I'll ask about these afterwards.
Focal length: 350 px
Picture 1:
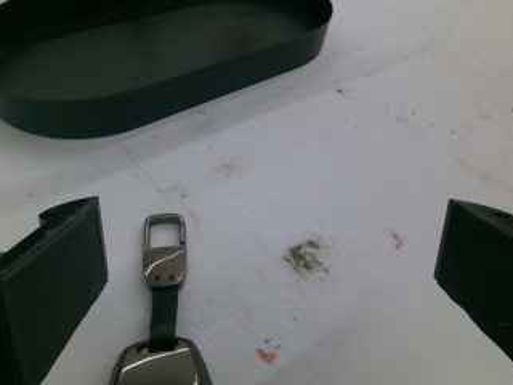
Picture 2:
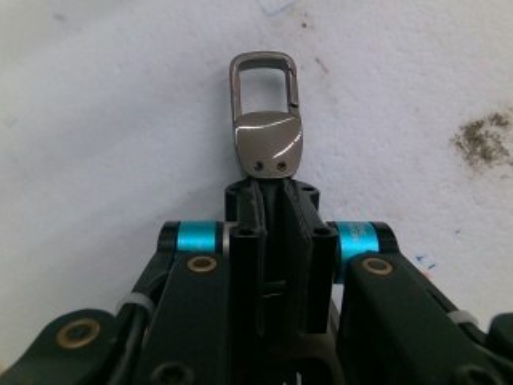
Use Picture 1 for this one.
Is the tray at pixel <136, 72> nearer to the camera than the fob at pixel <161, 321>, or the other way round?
Closer: the fob

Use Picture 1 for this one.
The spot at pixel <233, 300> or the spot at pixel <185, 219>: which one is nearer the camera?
The closer one is the spot at pixel <233, 300>.

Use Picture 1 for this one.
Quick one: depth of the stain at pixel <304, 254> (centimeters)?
The stain at pixel <304, 254> sits about 18.8 cm away.

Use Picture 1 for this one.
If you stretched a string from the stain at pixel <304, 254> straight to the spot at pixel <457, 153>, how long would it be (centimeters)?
approx 14.9 cm

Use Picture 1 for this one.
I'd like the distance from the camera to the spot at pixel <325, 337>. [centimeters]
It's 16.2 cm away.

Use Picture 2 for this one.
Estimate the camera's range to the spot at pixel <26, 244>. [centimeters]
11.2 cm, roughly.

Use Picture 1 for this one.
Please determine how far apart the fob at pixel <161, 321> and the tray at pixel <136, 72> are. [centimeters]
Around 20.0 cm.

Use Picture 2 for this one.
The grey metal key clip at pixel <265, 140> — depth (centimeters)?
About 9.3 cm.

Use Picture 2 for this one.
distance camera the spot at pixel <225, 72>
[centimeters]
It's about 12.2 cm away.

